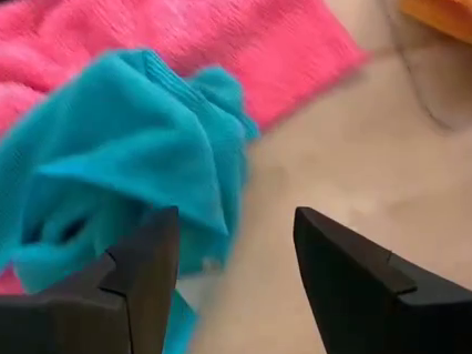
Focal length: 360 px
Query: How far is the teal towel at (118, 149) from the fingertips, broken down into sideways, up-down and forward-back?
Result: Shift 47 millimeters left, 11 millimeters up and 41 millimeters forward.
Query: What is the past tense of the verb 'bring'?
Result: The past tense of 'bring' is 'brought'.
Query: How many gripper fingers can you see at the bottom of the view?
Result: You can see two gripper fingers.
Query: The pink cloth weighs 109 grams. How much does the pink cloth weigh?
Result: 109 grams
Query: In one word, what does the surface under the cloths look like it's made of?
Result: Wood
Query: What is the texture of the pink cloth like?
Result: It looks soft and fuzzy, like terry cloth.
